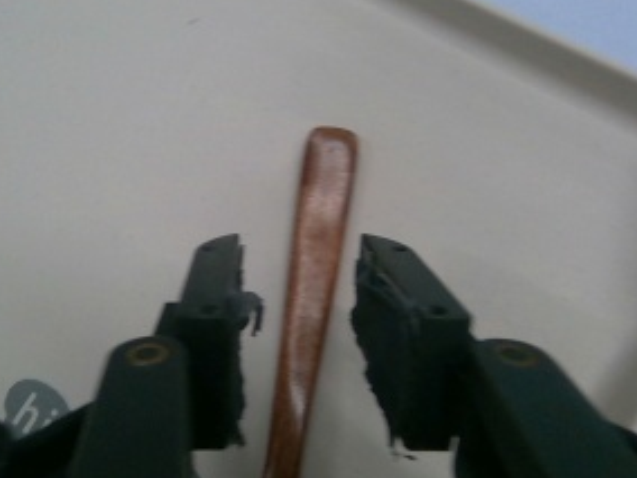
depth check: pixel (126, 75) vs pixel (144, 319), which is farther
That would be pixel (126, 75).
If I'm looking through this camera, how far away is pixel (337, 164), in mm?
It's about 153 mm away.
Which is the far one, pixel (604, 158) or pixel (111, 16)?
Pixel (111, 16) is farther.
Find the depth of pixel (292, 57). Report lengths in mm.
Somewhere near 171 mm.
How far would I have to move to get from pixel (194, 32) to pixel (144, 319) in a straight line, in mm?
My estimate is 107 mm.
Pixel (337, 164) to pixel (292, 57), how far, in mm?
About 47 mm.
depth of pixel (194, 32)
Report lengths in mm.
Roughly 178 mm.
